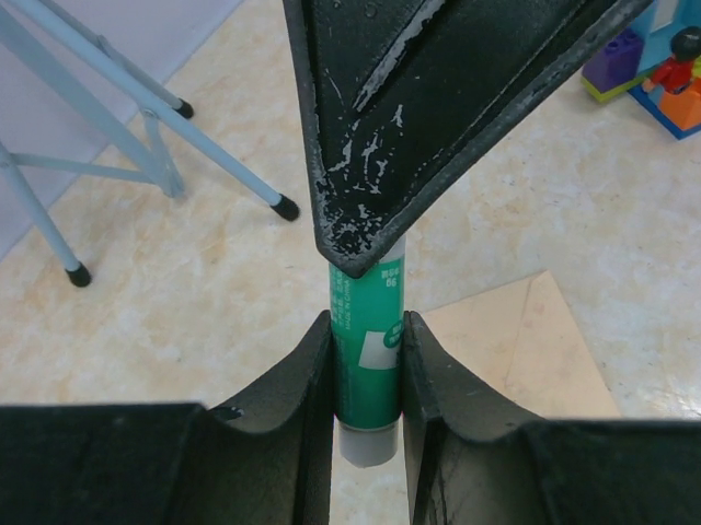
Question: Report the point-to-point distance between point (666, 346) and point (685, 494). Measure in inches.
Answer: 13.8

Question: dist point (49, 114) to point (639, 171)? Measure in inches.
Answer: 25.6

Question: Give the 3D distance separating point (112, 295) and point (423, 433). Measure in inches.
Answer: 19.0

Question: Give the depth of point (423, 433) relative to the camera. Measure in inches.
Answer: 3.5

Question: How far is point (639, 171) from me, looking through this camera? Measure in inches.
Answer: 15.0

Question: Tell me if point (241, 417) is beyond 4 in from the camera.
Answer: Nope

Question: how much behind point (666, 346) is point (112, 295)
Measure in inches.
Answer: 7.0

